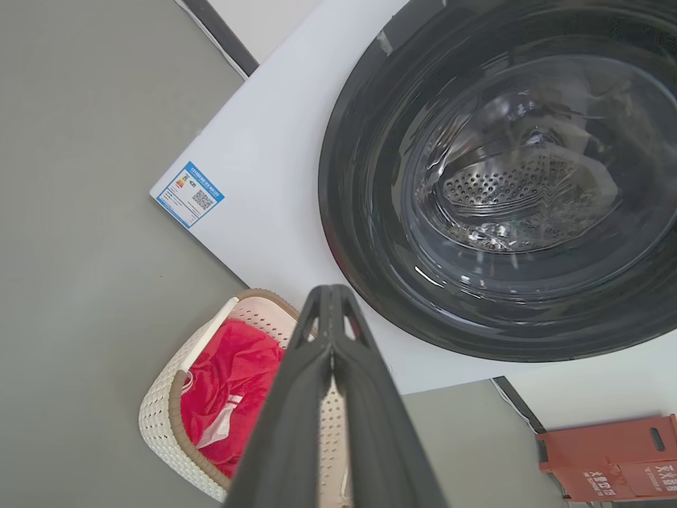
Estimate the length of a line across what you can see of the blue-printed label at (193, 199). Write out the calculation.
True size ~ 6.8 cm
Edge pixels: (173, 180), (206, 212)
Size in pixels = sqrt((206 - 173)**2 + (212 - 180)**2) = 46 px
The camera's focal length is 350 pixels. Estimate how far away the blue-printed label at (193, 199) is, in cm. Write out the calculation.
Distance from the camera = focal length * true size / size in pixels = 350 * 6.8 / 46 = 51.7 cm
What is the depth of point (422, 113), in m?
0.40
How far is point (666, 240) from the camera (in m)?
0.42
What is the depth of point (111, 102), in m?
0.59
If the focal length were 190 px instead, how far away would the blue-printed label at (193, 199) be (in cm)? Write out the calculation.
Distance from the camera = focal length * true size / size in pixels = 190 * 6.8 / 46 = 28.1 cm
